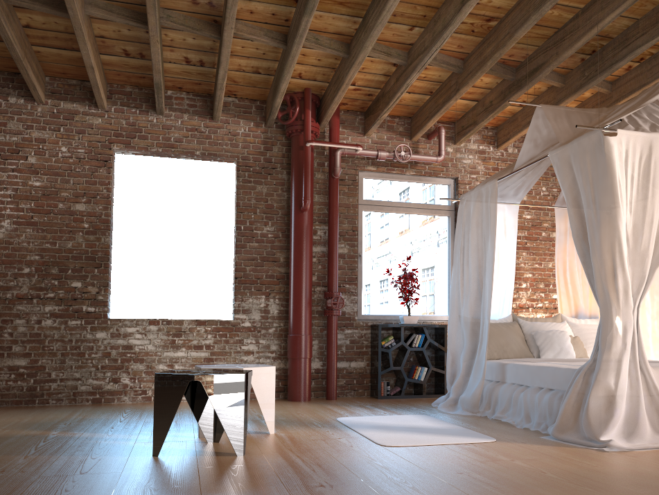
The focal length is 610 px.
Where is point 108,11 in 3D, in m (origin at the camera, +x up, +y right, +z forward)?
(1.93, -1.82, 5.36)

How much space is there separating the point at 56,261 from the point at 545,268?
18.8 feet

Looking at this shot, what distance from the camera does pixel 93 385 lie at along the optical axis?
636 centimetres

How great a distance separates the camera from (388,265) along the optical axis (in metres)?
7.37

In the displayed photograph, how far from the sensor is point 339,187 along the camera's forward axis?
7.26m

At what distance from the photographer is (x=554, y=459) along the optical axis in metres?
3.35

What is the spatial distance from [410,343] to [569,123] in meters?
3.11

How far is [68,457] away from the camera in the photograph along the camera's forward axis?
140 inches

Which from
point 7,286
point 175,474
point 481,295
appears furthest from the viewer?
point 7,286

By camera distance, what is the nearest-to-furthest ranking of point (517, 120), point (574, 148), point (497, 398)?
point (574, 148)
point (497, 398)
point (517, 120)

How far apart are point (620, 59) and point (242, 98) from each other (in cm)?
394

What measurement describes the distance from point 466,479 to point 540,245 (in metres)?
5.42

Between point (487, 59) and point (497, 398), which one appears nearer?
point (497, 398)

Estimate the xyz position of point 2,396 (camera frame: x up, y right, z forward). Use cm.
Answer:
(-148, -323, 616)

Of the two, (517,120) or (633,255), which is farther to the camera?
(517,120)

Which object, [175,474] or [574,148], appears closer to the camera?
[175,474]

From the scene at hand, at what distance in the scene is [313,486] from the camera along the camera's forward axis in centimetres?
281

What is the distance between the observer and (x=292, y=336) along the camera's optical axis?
260 inches

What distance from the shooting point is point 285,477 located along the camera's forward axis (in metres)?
3.00

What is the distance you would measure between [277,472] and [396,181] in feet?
16.3

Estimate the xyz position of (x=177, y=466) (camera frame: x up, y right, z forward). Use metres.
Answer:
(-1.19, -0.82, 3.28)

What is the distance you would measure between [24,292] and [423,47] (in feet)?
15.0

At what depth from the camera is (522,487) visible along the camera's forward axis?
2747mm
